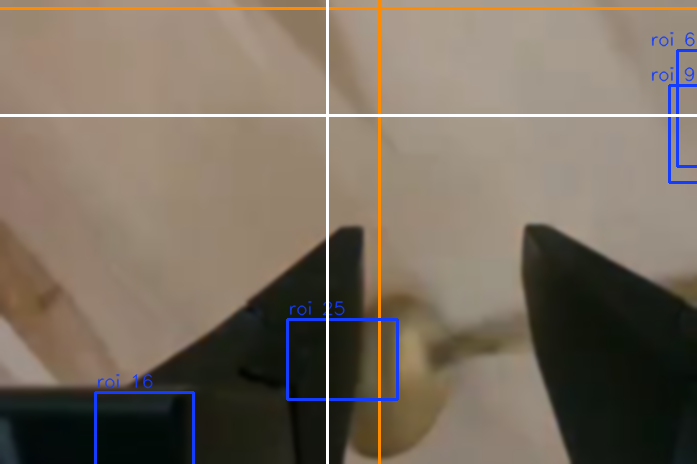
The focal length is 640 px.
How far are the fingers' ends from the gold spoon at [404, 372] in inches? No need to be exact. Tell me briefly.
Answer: About 3 inches.
